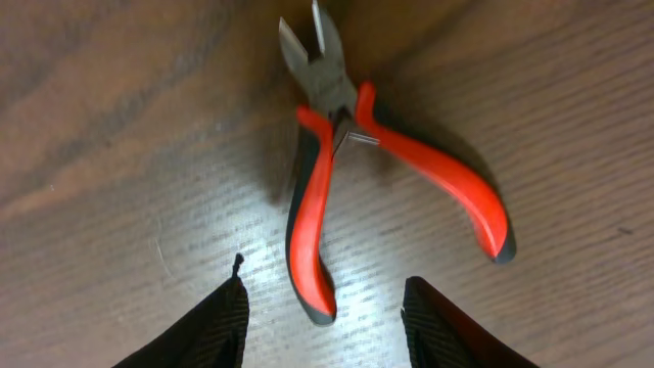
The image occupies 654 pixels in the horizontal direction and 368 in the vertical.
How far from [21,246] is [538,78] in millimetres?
196

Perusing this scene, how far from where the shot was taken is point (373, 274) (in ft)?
0.431

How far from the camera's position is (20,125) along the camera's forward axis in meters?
0.111

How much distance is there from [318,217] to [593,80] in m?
0.101

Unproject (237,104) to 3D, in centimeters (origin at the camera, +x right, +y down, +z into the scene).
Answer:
(-2.8, -2.6, 10.9)

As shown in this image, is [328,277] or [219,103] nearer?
[219,103]

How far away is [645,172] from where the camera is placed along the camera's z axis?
4.67 inches

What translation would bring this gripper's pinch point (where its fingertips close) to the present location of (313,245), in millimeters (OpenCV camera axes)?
(-3, -14, 17)

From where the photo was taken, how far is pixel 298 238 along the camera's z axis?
0.112 m

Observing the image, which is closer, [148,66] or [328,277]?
[148,66]

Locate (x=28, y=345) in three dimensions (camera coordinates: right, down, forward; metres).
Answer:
(-0.129, 0.071, 0.143)

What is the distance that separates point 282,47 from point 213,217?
65 mm

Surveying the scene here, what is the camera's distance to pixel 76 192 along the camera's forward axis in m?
0.119

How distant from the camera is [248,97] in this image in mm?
108

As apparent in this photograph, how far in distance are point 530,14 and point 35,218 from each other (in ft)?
0.605

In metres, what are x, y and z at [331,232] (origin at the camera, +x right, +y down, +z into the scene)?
(0.003, 0.019, 0.125)

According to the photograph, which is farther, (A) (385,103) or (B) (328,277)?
(B) (328,277)

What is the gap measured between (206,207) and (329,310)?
5.9 cm

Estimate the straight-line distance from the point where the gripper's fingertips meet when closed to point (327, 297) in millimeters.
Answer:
28

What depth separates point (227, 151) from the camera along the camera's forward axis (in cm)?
11.4

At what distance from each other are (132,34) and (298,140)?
6.1cm

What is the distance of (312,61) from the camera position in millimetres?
102

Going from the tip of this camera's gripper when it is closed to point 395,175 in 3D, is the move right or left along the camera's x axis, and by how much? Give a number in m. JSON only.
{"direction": "right", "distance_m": 0.026}

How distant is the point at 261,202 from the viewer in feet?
0.397

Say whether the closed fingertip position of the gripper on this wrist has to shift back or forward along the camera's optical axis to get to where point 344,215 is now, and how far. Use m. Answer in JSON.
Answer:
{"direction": "forward", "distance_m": 0.028}
